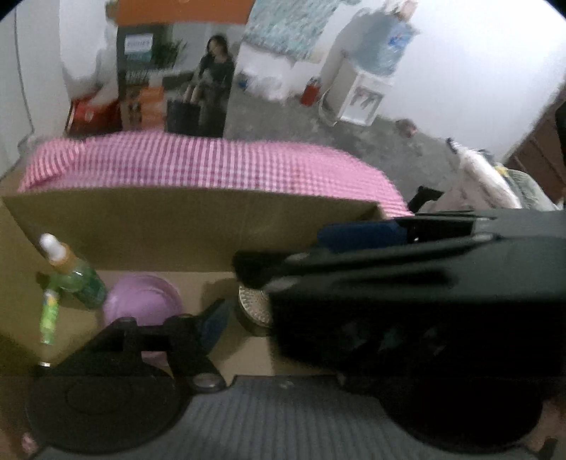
How much more distant than point (x=140, y=243) is point (x=318, y=16)? (Unit: m) Reply in plain English.
=> 0.862 metres more distance.
What's the range from the camera to point (x=357, y=180)? (Unit: m) Reply in plain English.
=> Looks like 0.392 metres.
is the camera less than 0.3 metres away from point (x=123, y=230)
=> yes
